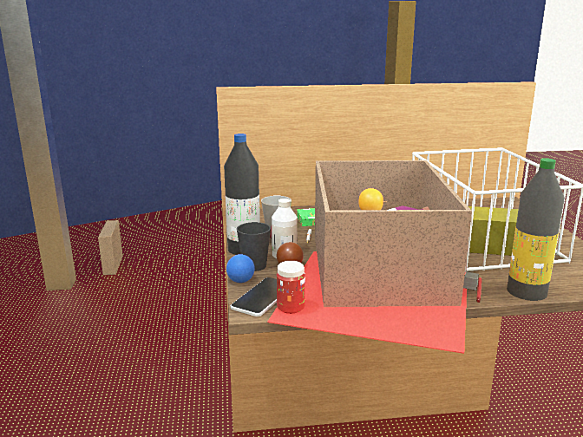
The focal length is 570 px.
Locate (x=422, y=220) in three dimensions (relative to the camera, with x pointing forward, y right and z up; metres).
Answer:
(1.163, 0.268, -0.004)

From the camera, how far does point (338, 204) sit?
1.563 meters

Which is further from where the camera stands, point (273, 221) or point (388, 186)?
point (388, 186)

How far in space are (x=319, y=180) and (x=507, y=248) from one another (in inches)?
21.02

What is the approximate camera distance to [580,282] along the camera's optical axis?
1.341 meters

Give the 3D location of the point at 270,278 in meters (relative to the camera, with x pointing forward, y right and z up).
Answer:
(1.342, -0.050, -0.142)

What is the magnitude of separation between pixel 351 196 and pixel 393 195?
114 millimetres

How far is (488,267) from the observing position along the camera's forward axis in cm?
139.4

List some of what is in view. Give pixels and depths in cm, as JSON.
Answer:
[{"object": "cube", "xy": [470, 281], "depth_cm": 129.7}, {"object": "bottle", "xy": [240, 190], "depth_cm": 142.7}, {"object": "ball", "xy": [240, 268], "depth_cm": 130.9}]

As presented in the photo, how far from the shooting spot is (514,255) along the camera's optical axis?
126.3 centimetres

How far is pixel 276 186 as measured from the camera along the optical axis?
1.822 m

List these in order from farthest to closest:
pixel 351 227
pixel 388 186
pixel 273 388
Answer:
pixel 273 388, pixel 388 186, pixel 351 227

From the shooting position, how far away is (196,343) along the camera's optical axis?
2704 mm

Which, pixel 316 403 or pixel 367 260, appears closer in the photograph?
pixel 367 260

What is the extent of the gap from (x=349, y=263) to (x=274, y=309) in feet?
0.628

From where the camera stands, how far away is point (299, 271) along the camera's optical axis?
117.6 cm

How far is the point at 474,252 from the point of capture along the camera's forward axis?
1.493 meters

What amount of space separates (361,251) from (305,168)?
674 mm
